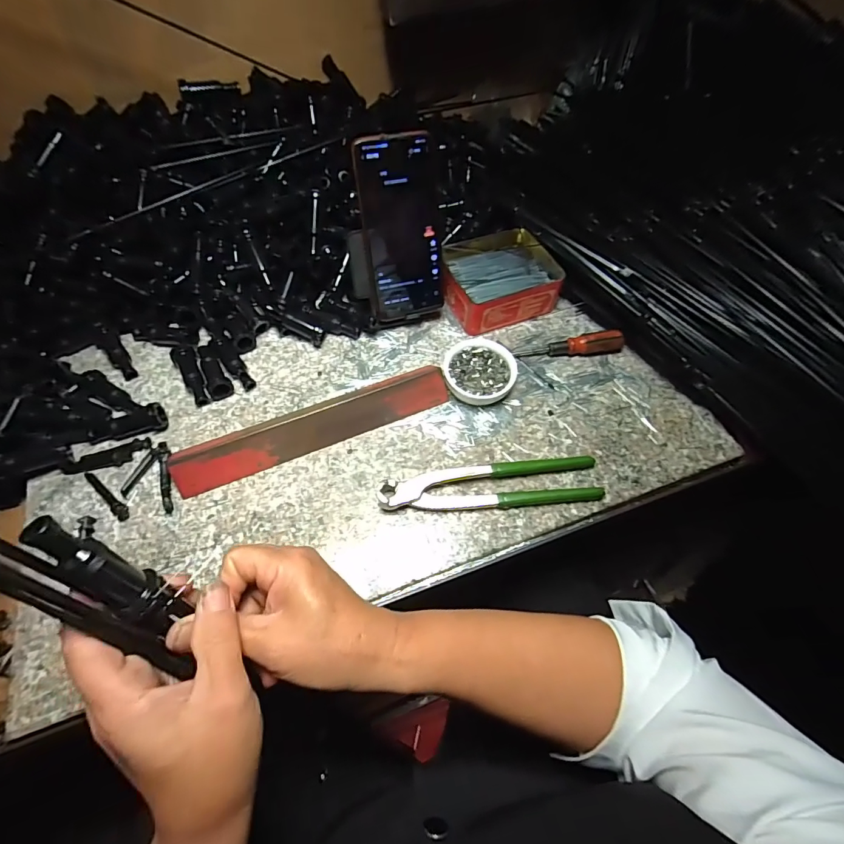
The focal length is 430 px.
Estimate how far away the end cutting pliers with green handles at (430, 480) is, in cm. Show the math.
Edges: (380, 507), (601, 487)
Real size across the view ≈ 20.0 cm
Apparent size = √((601 - 380)² + (507 - 487)²) = 222 px
Distance = focal length × real size / apparent size = 430 × 20.0 / 222 = 38.7 cm
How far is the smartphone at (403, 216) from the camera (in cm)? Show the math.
Edges: (391, 134), (414, 320)
Real size across the view ≈ 18.7 cm
Apparent size = √((414 - 391)² + (320 - 134)²) = 187 px
Distance = focal length × real size / apparent size = 430 × 18.7 / 187 = 43.0 cm
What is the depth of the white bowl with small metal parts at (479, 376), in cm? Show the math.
Edges: (441, 369), (517, 369)
Real size across the view ≈ 7.9 cm
Apparent size = 517 - 441 = 76 px
Distance = focal length × real size / apparent size = 430 × 7.9 / 76 = 44.7 cm
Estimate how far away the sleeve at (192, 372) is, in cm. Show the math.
Edges: (179, 345), (201, 407)
Real size across the view ≈ 6.6 cm
Apparent size = √((201 - 179)² + (407 - 345)²) = 66 px
Distance = focal length × real size / apparent size = 430 × 6.6 / 66 = 43.0 cm
